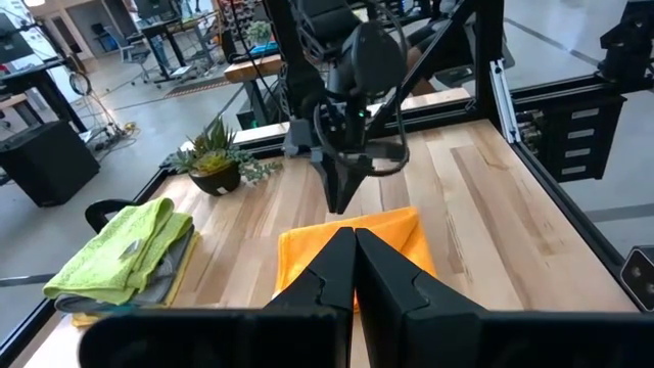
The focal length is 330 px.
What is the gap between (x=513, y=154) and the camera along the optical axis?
1.834 feet

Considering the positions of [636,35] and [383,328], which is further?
[636,35]

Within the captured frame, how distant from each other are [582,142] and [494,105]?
21.5 centimetres

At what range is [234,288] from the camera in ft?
1.509

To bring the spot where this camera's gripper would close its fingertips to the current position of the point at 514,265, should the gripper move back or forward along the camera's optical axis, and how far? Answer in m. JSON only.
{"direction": "forward", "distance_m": 0.273}

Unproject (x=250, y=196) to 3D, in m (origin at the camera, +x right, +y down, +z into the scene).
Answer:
(-0.153, 0.019, 0.649)

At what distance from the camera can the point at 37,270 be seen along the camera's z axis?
2.231 metres

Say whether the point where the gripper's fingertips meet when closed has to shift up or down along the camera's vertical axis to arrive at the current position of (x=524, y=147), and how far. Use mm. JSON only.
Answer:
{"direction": "up", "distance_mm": 87}

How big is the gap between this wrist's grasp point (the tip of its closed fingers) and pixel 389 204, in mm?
427

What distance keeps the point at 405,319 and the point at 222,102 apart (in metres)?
4.692

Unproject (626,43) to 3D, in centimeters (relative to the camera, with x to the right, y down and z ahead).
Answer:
(53.4, -25.7, 58.8)

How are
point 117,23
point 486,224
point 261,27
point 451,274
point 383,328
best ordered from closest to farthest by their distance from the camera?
point 383,328 → point 451,274 → point 486,224 → point 261,27 → point 117,23

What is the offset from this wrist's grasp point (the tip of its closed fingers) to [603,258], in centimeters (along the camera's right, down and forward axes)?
(29.2, 5.9, 25.1)

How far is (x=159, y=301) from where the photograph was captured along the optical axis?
44.9 centimetres

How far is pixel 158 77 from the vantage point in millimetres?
5684

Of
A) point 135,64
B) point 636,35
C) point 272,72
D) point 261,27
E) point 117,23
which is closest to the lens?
point 636,35

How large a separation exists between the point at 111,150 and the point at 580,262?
460.5cm

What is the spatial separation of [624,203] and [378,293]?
2.071 m

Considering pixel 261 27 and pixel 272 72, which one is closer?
pixel 272 72

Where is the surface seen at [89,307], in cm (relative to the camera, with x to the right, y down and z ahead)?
(-33.0, 16.5, 45.0)

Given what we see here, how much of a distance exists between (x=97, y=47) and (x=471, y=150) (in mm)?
6334

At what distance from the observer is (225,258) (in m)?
0.518

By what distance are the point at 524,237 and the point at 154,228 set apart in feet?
1.688

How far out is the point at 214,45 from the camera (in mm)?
5815

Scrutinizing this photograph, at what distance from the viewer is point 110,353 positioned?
0.035 metres

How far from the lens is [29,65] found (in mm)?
3713

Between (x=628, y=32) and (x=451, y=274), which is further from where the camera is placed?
(x=628, y=32)
